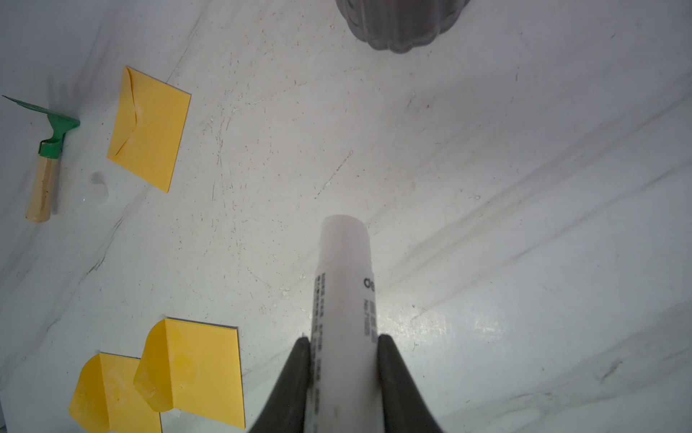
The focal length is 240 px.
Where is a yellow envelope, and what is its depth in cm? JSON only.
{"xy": [152, 104], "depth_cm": 28.6}
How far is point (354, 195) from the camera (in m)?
0.219
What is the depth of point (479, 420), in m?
0.200
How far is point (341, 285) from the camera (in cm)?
9.1
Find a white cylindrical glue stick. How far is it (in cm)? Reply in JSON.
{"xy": [344, 394], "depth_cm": 6.7}
